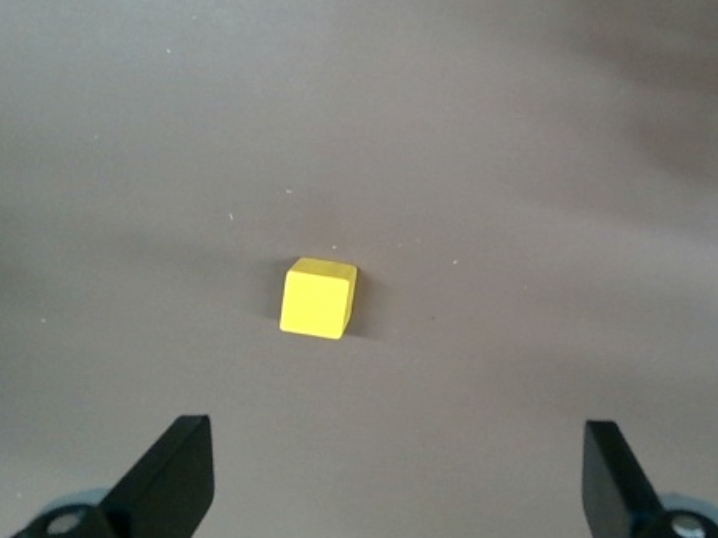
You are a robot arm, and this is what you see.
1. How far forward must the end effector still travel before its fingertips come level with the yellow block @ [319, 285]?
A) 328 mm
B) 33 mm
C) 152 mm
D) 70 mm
A
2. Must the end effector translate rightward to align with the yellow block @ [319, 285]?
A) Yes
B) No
B
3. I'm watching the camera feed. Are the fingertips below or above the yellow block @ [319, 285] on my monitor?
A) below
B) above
A
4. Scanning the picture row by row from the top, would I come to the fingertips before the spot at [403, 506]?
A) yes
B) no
A
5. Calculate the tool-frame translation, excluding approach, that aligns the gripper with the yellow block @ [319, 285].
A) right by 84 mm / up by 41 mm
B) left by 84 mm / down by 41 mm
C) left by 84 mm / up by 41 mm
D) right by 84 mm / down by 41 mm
B
